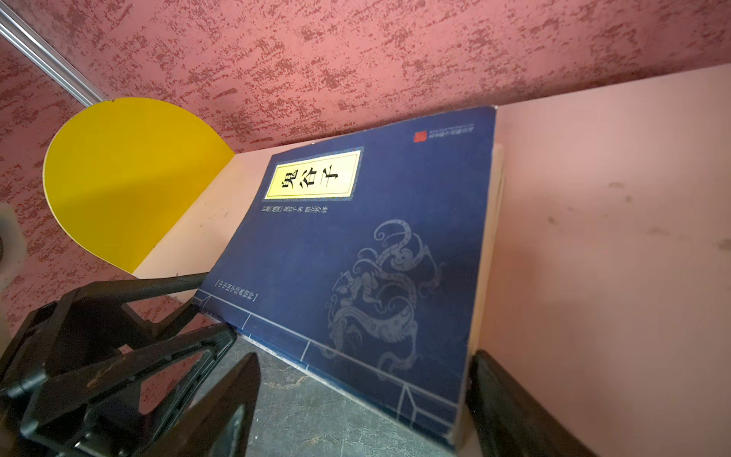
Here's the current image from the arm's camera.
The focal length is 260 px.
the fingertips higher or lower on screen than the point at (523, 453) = higher
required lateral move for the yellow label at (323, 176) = left
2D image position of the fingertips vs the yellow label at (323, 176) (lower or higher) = lower
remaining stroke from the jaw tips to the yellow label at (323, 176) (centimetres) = 11.1
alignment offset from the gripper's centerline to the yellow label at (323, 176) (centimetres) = 2.8 left, 3.5 up
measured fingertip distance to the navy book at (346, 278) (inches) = 1.7
